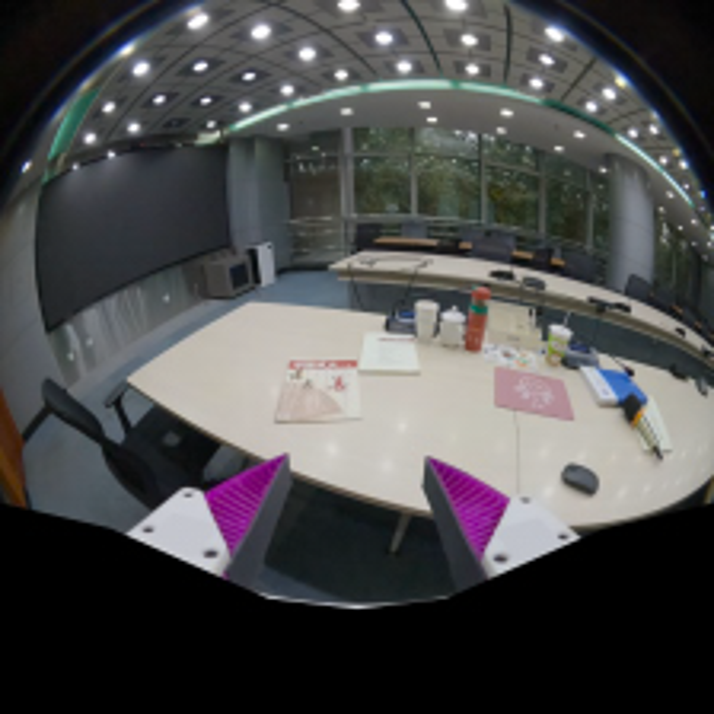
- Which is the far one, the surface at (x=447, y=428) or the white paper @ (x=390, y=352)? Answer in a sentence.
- That would be the white paper @ (x=390, y=352).
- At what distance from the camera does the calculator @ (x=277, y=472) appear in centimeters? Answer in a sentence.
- This photo doesn't show any calculator.
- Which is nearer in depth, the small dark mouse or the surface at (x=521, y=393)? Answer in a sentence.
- The small dark mouse sits closer.
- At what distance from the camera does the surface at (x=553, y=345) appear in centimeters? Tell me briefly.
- Roughly 78.2 cm.
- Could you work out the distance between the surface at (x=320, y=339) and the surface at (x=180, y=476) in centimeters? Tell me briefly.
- About 77.5 cm, straight-line.
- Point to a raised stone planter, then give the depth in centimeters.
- The camera can't see the raised stone planter from here.
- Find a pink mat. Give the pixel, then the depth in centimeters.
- (x=533, y=393), 69.7 cm
